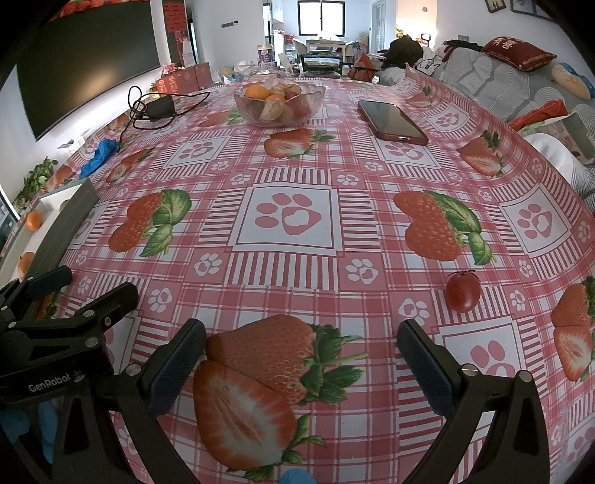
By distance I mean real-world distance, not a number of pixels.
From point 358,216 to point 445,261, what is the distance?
0.072 meters

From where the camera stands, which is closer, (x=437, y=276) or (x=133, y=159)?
(x=437, y=276)

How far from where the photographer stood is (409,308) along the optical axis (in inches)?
4.68

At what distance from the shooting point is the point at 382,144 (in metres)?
0.241

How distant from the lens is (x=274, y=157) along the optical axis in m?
0.219

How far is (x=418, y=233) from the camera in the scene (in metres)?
0.153

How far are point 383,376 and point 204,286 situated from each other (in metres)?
0.113

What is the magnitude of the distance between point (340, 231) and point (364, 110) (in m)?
0.259

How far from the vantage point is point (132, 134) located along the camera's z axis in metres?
0.362

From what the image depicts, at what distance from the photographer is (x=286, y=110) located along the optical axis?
243mm

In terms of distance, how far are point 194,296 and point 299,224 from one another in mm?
85

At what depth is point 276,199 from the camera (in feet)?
0.578

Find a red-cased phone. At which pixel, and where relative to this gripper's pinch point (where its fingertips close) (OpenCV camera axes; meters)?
(392, 120), offset (0.134, -0.229, 0.143)

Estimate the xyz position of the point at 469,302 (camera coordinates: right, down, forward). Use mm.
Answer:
(98, 28, 104)

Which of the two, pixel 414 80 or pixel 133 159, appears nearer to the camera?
pixel 133 159

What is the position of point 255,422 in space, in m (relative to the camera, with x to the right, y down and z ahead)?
(-0.021, 0.078, 0.085)

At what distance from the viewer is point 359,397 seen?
0.092 m

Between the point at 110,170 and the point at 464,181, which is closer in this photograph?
the point at 464,181

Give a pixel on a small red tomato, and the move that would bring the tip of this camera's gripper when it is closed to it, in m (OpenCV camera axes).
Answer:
(462, 290), offset (0.093, -0.015, -0.023)
